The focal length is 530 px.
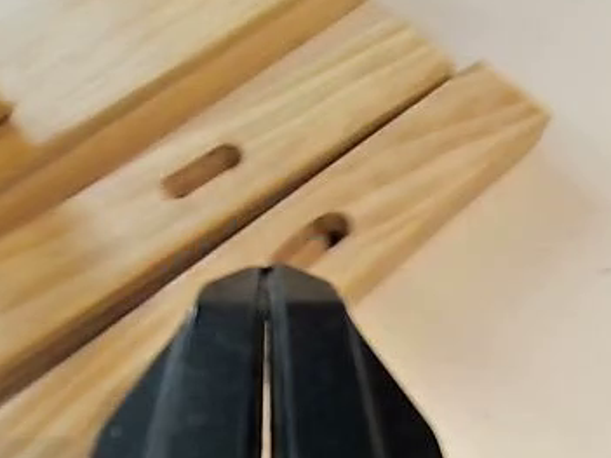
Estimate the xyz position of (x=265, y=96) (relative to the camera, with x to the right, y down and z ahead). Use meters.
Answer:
(-0.014, -0.046, 0.187)

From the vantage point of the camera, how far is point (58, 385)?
4.98 inches

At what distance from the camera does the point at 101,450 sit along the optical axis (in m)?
0.059

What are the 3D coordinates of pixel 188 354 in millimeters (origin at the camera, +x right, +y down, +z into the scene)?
(-16, 17, 69)

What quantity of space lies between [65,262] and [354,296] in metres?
0.084

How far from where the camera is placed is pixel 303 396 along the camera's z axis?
0.064 meters

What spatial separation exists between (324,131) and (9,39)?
0.115 meters

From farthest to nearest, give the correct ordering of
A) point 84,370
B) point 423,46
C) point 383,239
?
point 423,46
point 383,239
point 84,370

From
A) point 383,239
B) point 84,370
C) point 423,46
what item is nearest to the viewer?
point 84,370

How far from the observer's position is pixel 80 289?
0.138 meters

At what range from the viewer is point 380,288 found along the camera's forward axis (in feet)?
0.559

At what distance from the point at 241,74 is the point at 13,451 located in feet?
0.479

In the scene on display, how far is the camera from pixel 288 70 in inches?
7.73

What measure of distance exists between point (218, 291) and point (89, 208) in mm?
88

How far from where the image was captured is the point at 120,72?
7.06 inches

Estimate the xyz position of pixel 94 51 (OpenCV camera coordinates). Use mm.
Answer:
(-74, -62, 183)

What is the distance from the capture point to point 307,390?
0.212 ft

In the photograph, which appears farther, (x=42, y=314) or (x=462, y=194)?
(x=462, y=194)

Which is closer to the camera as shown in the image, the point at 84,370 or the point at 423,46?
the point at 84,370

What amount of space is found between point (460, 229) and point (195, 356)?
13.7cm

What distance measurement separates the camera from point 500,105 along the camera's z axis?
198mm

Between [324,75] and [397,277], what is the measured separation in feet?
0.253

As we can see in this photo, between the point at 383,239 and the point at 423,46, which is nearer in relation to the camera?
the point at 383,239
